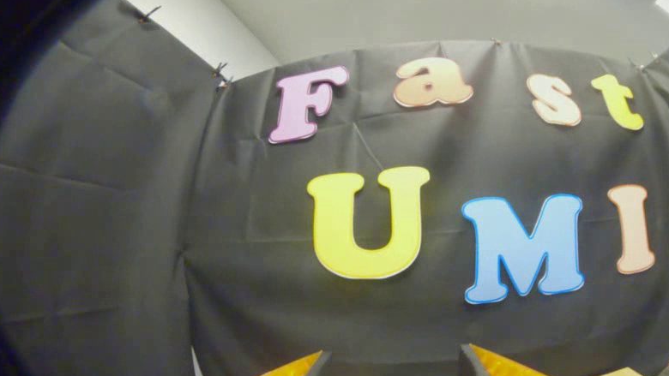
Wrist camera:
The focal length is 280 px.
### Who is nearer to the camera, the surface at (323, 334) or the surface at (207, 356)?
I'd say the surface at (323, 334).

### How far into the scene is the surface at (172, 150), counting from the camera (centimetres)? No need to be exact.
Somewhere near 92 centimetres.

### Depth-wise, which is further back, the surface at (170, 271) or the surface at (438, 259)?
The more distant is the surface at (170, 271).

